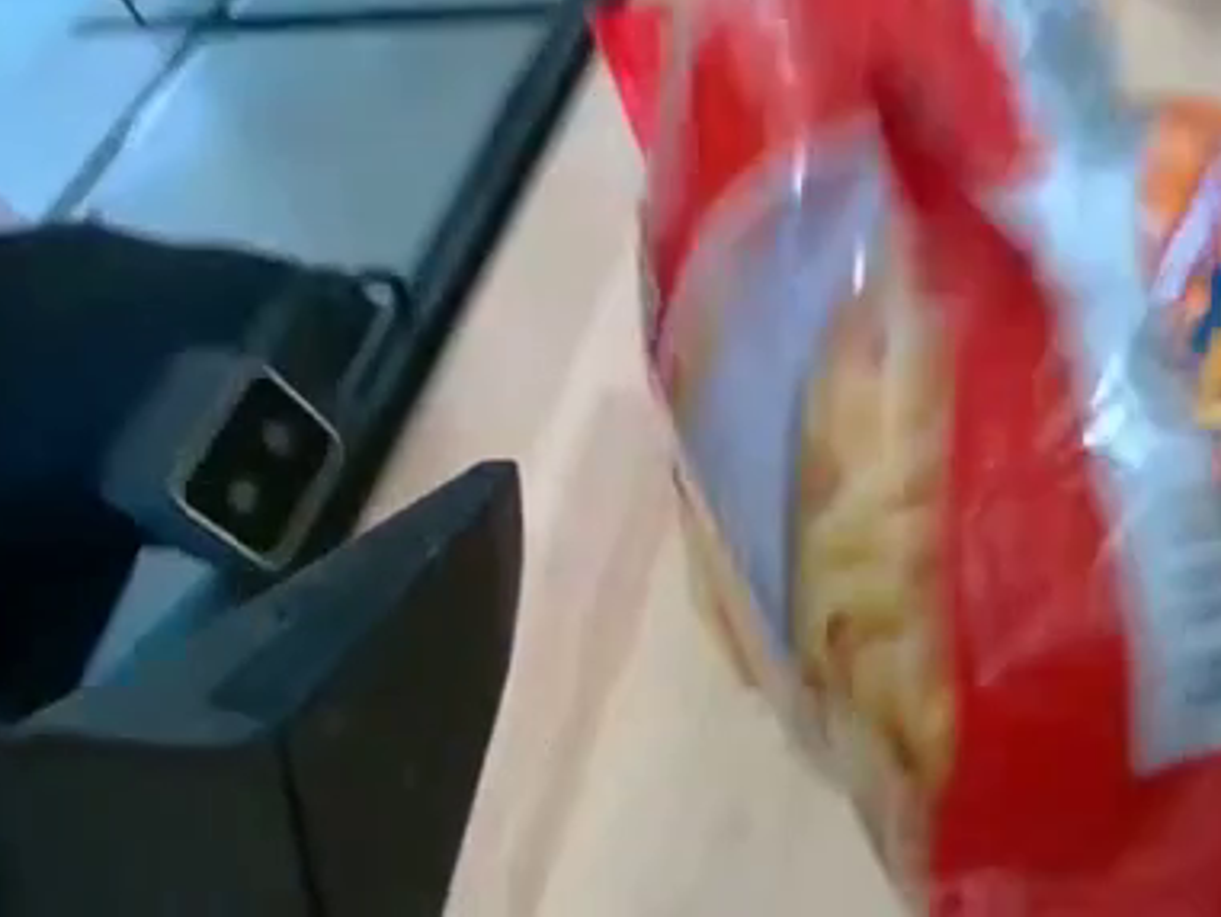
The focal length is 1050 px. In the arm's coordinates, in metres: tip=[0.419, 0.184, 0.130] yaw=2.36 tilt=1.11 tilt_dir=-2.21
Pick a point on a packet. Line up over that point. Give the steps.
Packet: pixel (908, 565)
Where the gripper would land: (793, 514)
Offset right in the image ≈ 0.013 m
Offset up in the image ≈ -0.023 m
Image right, in the arm's axes = (cos(yaw), sin(yaw)) = (cos(2.36), sin(2.36)) = (-0.710, 0.704)
Image up, in the arm's axes = (-sin(yaw), cos(yaw)) = (-0.704, -0.710)
Move = offset right × image right + offset up × image up = 0.013 × (-0.710, 0.704) + (-0.023) × (-0.704, -0.710) = (0.007, 0.025) m
Goal = tip + move = (0.419, 0.184) + (0.007, 0.025) = (0.426, 0.209) m
Length of the move = √(0.007² + 0.025²) = 0.026 m
Lined up before the move (within 0.02 m)? 0.026 ≥ 0.02, so no
